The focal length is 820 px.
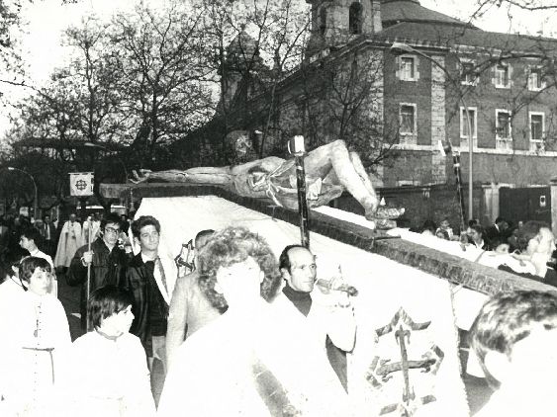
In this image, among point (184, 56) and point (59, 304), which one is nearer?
point (59, 304)

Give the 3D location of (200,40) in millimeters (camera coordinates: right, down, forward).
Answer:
(-2796, -6034, 29161)

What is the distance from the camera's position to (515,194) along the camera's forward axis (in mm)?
29396

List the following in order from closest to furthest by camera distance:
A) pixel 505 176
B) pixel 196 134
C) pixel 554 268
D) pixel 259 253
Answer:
pixel 259 253 < pixel 554 268 < pixel 196 134 < pixel 505 176

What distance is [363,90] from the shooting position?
31.5m

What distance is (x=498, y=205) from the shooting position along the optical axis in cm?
3004

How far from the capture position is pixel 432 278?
517 centimetres

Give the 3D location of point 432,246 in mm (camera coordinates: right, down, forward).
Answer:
(1108, 274, 5895)

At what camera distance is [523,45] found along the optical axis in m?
46.0

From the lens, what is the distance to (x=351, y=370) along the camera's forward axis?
4742mm

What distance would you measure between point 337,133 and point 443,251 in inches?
1034

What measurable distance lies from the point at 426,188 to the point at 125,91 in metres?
12.3

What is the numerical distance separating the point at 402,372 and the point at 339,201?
29629 millimetres

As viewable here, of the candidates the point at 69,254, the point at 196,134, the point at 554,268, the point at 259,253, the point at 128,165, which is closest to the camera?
the point at 259,253

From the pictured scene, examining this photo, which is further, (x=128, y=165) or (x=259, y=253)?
(x=128, y=165)

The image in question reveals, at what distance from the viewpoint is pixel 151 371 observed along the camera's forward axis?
700cm

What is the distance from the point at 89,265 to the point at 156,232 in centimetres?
149

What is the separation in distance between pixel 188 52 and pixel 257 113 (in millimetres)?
4024

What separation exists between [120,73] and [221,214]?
2395cm

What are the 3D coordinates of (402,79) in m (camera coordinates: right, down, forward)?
(6.67, -6.96, 44.23)

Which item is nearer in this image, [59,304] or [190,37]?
[59,304]

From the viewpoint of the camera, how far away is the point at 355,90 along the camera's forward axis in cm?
3311

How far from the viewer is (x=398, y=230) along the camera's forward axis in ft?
21.2
